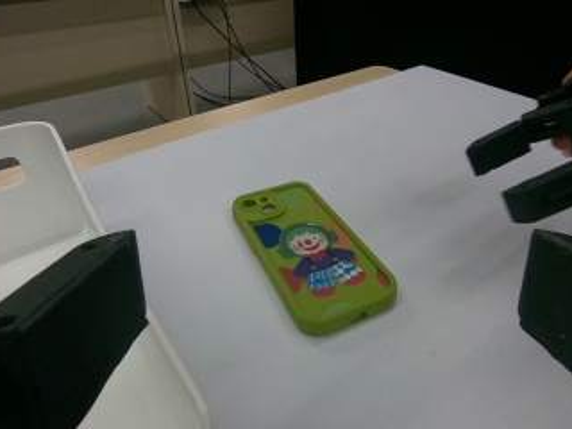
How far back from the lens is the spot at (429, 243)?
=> 30.7 cm
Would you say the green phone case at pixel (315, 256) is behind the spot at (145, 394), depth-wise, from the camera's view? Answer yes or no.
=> Yes
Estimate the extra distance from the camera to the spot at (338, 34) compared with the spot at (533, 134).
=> 118.1 cm
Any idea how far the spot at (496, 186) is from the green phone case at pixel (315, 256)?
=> 21.7 cm
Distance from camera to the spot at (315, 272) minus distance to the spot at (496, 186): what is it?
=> -10.7 cm
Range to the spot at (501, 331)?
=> 23.9 cm
